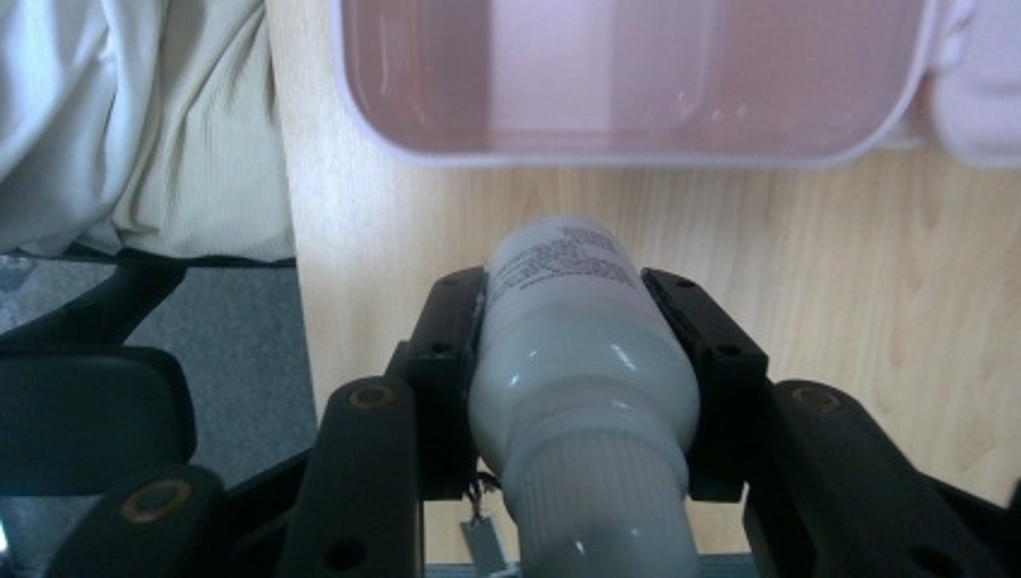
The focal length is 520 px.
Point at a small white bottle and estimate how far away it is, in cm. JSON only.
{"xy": [583, 403], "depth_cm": 6.6}
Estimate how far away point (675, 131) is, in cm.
26.3
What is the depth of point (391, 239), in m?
0.28
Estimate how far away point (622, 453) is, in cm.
6.1
